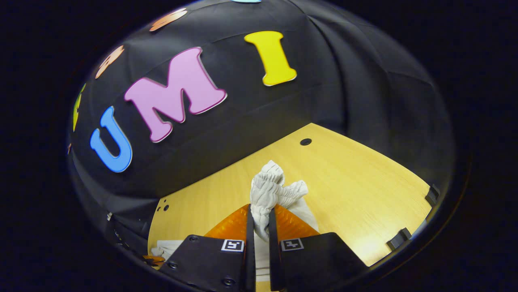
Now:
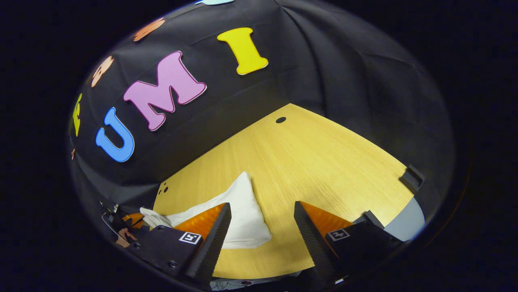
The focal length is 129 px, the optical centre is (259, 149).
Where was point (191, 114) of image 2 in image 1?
[204, 128]
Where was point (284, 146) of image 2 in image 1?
[315, 173]
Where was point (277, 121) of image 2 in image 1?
[301, 142]
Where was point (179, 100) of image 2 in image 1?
[192, 109]
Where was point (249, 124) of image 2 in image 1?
[268, 144]
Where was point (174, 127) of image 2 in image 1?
[181, 141]
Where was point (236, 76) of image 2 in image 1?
[261, 87]
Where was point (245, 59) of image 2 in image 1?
[273, 67]
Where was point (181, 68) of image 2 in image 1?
[199, 69]
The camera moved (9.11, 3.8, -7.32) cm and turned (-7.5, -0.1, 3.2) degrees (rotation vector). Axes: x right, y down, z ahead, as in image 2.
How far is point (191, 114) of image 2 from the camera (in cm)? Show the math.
Match in image 1: (204, 128)
Lens distortion: too large to triangulate
Depth ≈ 49.7 cm
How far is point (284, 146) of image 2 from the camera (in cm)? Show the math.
Match in image 1: (315, 173)
Lens distortion: too large to triangulate
Depth ≈ 45.3 cm
